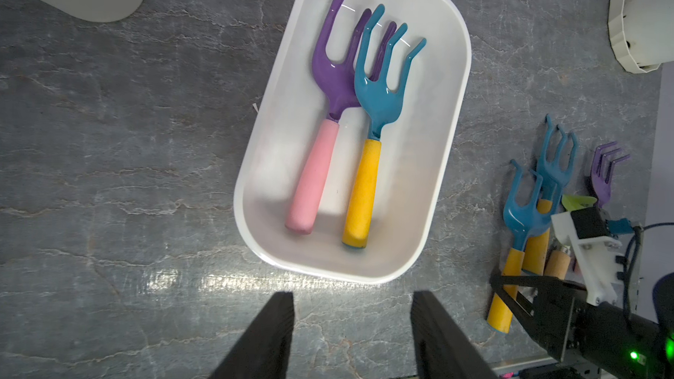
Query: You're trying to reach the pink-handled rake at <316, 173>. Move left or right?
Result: Left, judging by the image.
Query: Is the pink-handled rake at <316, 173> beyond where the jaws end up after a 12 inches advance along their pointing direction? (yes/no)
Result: No.
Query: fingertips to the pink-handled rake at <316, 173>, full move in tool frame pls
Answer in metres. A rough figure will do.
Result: It's 0.03 metres left, 0.03 metres down and 0.14 metres forward.
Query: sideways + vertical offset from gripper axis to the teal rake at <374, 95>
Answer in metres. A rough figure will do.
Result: In the end effector's frame, pointing the fingers straight at the teal rake at <374, 95> calls for a shift of 0.03 metres right and 0.03 metres up.
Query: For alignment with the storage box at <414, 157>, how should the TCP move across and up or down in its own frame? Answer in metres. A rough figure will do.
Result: The alignment correction needed for the storage box at <414, 157> in the gripper's frame is 0.07 metres right and 0.03 metres down.
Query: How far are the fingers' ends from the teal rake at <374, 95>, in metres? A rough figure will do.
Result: The gap is 0.19 metres.
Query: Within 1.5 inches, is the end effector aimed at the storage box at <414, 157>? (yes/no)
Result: No.
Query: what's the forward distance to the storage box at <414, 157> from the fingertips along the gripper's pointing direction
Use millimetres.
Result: Around 173 millimetres forward.
